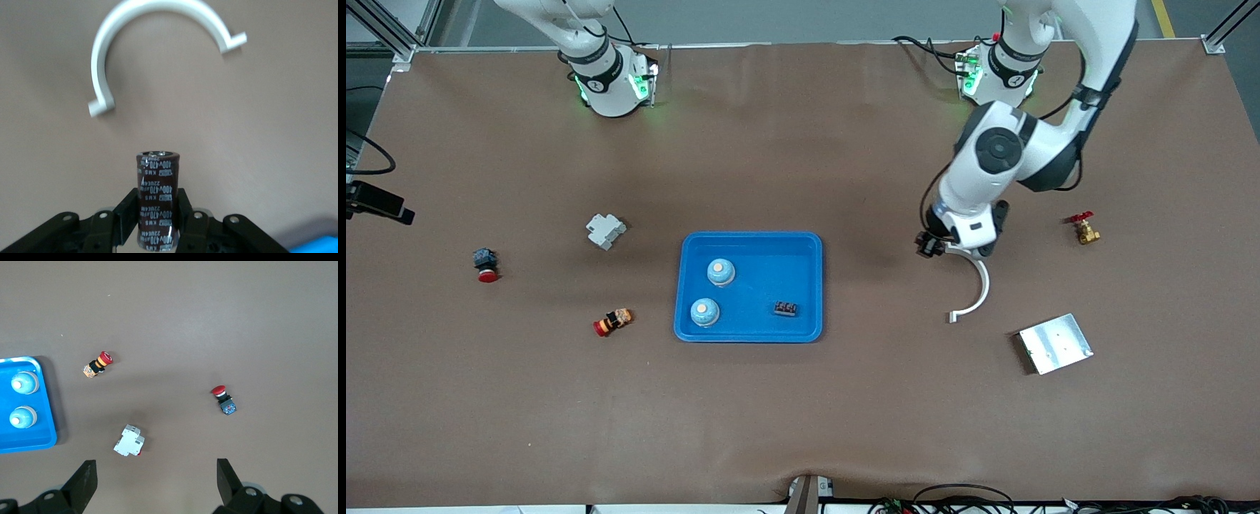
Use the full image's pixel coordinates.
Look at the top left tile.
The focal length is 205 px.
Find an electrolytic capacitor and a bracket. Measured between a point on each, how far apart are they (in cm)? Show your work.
Electrolytic capacitor: at (158, 202), depth ≈ 12.7 cm
Bracket: at (106, 48), depth ≈ 24.2 cm
Offset in the image plane ≈ 15.8 cm
Depth offset = 24.2 - 12.7 = 11.5 cm
Straight-line distance = √(offset in the image plane² + depth offset²) = √(15.8² + 11.5²) = 19.5 cm
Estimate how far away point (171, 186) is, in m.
0.13
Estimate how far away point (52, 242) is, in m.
0.09
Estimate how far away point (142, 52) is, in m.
0.25
